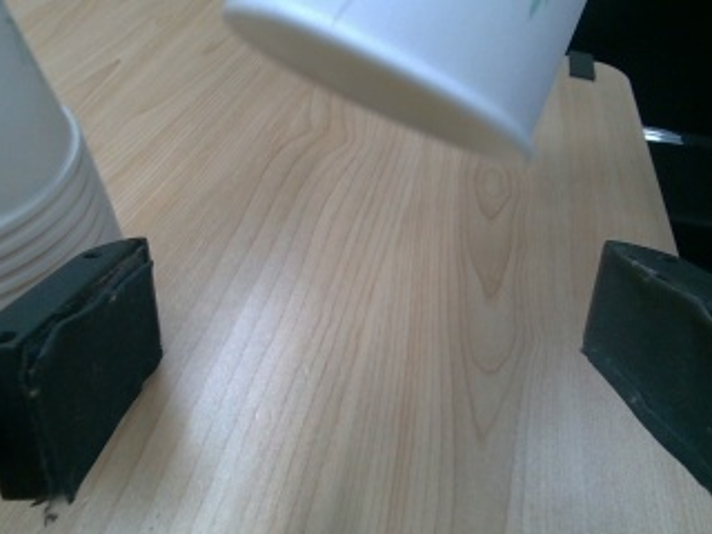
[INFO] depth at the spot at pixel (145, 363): 85 millimeters
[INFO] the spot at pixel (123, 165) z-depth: 273 millimeters
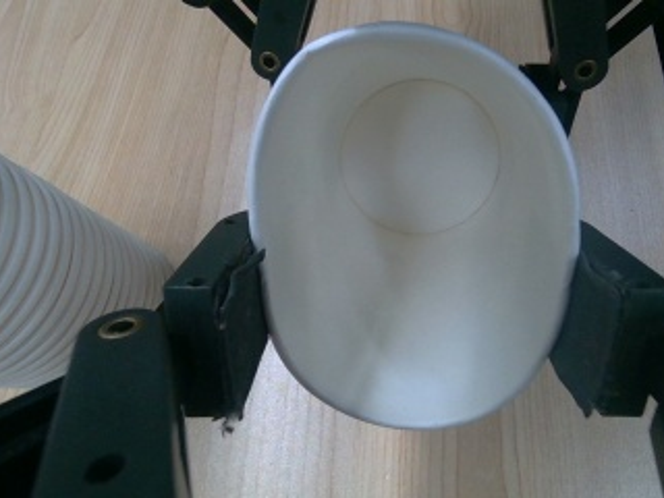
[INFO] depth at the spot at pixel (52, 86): 279 millimeters
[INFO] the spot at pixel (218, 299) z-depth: 76 millimeters
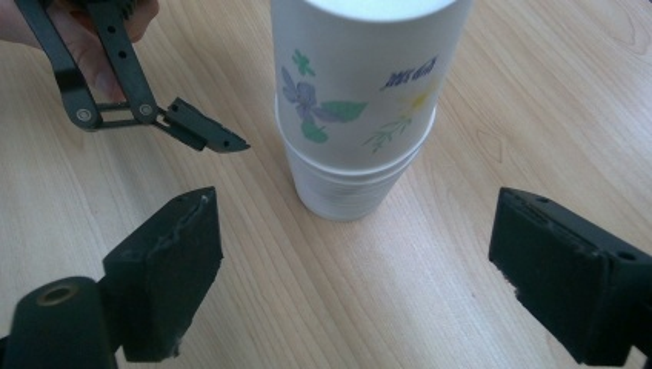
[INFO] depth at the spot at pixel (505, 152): 263 millimeters
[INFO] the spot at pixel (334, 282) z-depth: 238 millimeters
